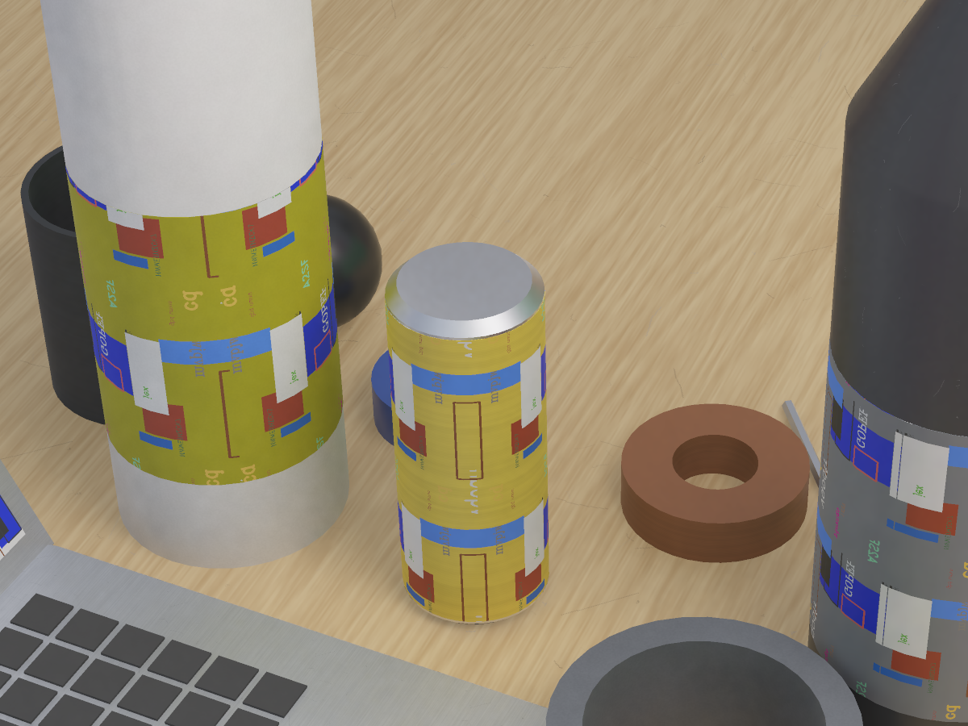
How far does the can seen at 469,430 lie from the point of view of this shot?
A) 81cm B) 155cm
A) 81cm
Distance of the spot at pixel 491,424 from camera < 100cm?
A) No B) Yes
B) Yes
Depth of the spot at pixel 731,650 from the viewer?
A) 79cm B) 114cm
A) 79cm
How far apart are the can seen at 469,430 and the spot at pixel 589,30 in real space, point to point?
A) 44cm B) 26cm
A) 44cm
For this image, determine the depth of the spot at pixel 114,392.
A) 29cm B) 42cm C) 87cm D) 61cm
C) 87cm
